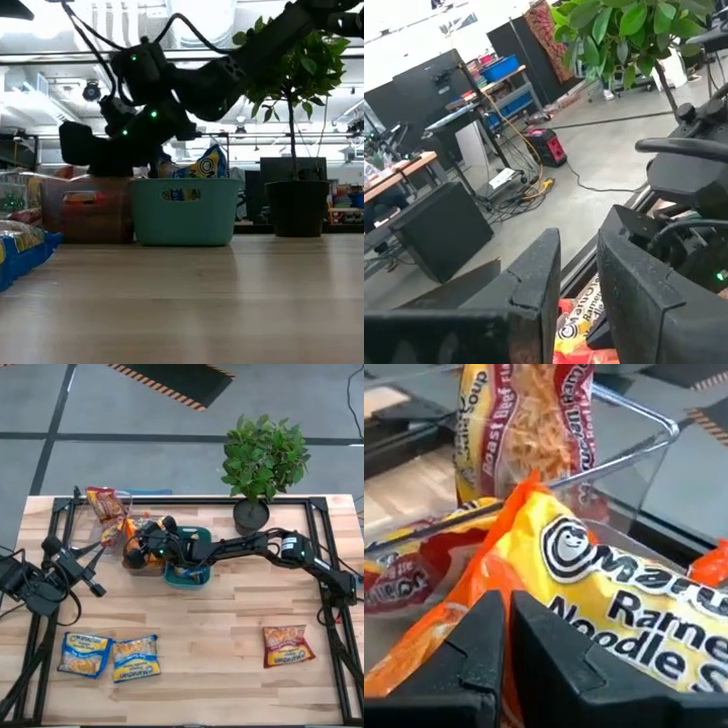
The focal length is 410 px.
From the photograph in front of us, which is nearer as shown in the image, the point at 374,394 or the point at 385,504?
the point at 385,504

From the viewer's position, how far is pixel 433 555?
16.0 centimetres

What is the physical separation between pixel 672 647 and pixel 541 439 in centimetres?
15.0

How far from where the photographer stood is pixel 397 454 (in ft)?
1.17

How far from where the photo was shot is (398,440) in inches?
14.32

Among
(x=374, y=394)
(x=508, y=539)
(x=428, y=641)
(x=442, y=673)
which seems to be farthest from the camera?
(x=374, y=394)

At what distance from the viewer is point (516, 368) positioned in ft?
0.76

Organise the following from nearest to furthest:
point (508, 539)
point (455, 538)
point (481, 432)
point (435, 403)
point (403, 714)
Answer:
point (403, 714)
point (508, 539)
point (455, 538)
point (481, 432)
point (435, 403)

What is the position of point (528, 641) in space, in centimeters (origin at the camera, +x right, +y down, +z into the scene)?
(-0.4, 1.9, 8.5)

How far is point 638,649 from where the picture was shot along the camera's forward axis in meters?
0.10

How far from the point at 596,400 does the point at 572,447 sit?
37 millimetres

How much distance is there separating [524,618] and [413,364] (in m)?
3.42

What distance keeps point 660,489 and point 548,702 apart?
6.250 feet

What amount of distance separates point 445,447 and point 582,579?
1.013 feet

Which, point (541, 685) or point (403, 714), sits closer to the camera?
point (403, 714)

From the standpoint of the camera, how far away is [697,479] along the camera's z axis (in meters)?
1.97

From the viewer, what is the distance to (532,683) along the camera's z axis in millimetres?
83

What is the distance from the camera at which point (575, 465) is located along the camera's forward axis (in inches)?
8.89

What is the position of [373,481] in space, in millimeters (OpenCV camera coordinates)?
(-149, -57, 337)

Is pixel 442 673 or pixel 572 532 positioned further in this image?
pixel 572 532

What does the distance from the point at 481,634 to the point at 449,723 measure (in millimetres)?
43

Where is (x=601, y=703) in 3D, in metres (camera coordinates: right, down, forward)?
(0.007, 0.020, 0.055)

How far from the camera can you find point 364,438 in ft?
1.19
